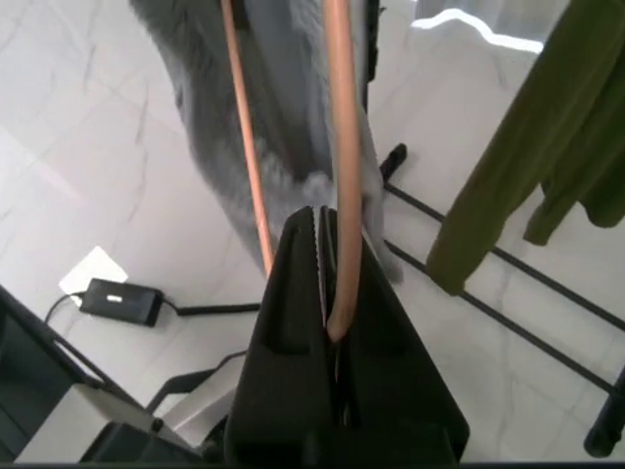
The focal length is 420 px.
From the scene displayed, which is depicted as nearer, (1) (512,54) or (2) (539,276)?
(2) (539,276)

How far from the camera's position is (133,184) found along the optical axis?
124.1 cm

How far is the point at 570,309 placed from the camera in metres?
1.020

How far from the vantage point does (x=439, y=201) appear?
1.159 m

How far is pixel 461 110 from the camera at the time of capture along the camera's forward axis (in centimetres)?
126.3

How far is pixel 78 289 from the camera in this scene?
1126 mm

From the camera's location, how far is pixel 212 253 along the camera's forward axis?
1.146 m

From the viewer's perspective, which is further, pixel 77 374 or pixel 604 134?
pixel 604 134

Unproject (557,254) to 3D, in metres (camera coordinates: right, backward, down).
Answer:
(0.607, -1.078, 0.050)

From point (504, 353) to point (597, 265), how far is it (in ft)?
1.067

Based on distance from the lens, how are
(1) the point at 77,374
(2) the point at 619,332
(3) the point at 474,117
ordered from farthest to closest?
(3) the point at 474,117 > (2) the point at 619,332 > (1) the point at 77,374

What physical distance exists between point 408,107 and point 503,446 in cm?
91.9

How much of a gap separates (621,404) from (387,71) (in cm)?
105.4

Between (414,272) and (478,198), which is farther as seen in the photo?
(414,272)

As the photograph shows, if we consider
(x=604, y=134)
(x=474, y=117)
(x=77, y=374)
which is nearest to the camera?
(x=77, y=374)

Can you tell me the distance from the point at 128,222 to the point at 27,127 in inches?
22.40

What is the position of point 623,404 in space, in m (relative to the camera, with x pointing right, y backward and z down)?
(0.647, -0.912, 0.356)

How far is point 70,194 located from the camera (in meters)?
1.245

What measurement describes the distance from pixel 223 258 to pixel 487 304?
68.0cm

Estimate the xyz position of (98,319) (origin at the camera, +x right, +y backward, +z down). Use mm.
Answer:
(-578, -1093, 230)

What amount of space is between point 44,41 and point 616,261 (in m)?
1.981

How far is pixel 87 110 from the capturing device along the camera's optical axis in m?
1.364

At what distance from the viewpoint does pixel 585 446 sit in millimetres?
913
